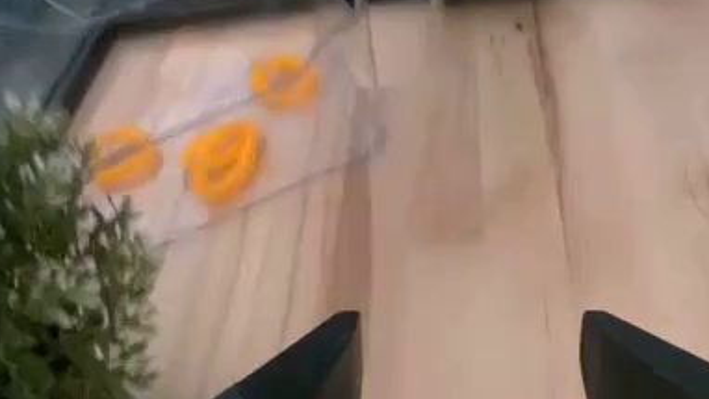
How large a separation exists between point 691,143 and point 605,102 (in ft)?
0.21

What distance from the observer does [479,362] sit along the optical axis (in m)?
0.30

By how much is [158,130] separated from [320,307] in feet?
0.75

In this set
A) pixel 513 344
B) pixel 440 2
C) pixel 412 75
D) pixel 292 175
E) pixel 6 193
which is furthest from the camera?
pixel 440 2

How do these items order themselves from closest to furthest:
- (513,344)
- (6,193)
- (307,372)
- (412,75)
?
1. (307,372)
2. (6,193)
3. (513,344)
4. (412,75)

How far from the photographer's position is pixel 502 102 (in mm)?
424

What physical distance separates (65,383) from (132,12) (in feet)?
1.54

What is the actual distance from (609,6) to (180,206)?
1.182 feet

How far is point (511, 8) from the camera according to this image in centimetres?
49.3

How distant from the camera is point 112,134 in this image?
50.7 centimetres

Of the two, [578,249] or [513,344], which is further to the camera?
[578,249]

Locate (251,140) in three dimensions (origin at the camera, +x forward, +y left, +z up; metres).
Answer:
(0.448, 0.072, 0.042)

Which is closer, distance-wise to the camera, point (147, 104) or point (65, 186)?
point (65, 186)

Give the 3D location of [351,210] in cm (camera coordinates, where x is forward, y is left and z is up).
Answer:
(39.2, 0.1, -0.8)

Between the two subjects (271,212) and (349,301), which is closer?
(349,301)

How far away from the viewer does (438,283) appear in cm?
34.0

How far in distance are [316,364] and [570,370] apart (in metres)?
0.24

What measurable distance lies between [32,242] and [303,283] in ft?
0.56

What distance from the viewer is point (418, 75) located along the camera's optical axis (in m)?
0.47

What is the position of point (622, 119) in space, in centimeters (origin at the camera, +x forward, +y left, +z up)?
(38.6, -17.8, 5.3)

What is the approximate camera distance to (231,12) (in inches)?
23.00

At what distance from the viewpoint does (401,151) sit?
1.367 ft

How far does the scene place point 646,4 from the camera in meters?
0.46
